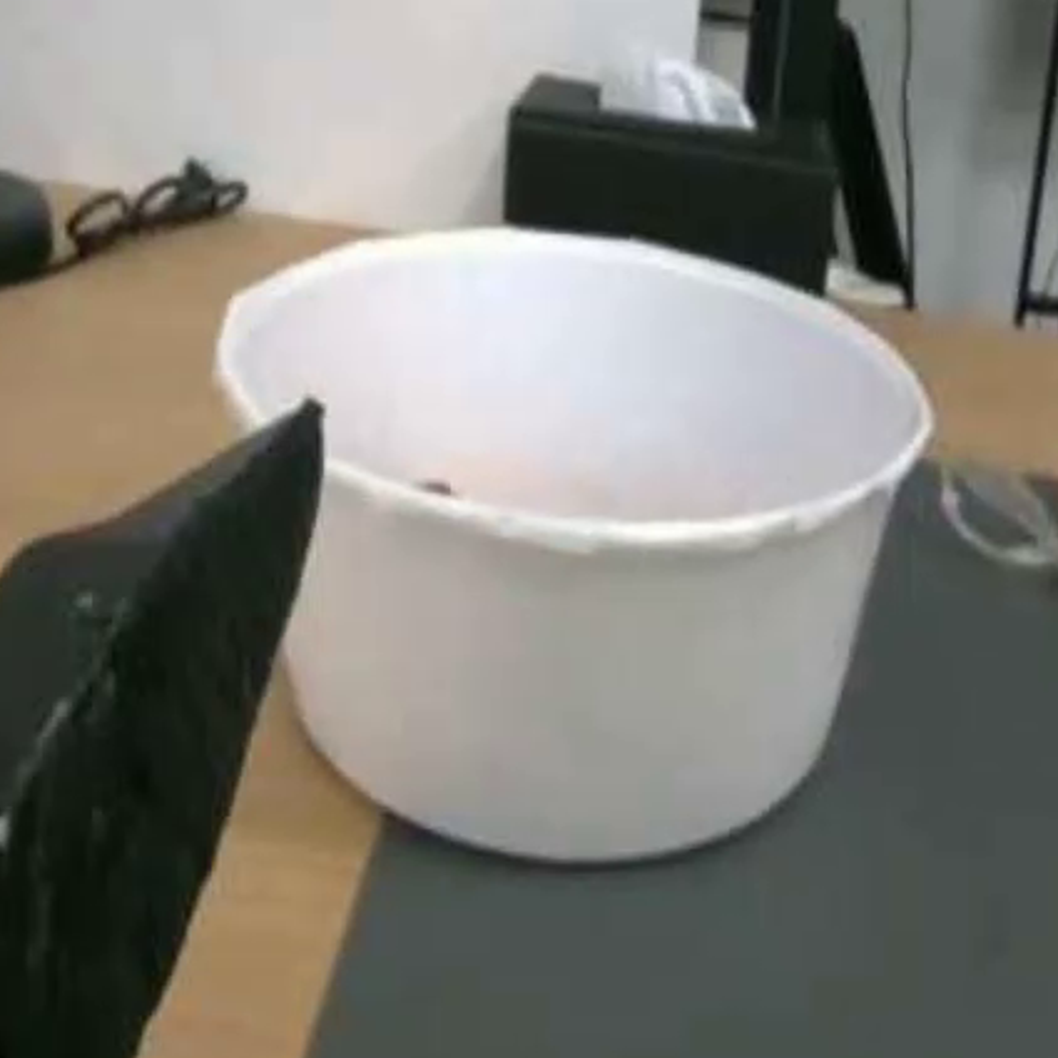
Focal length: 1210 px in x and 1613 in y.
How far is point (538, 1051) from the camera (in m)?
0.30
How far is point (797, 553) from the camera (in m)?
0.32
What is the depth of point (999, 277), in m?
3.16
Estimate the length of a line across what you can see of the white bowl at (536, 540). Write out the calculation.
Physical size: about 22.0 cm
Edge pixels: (461, 845), (612, 239)
Apparent size = sqrt((612 - 461)^2 + (845 - 239)^2) = 625 px
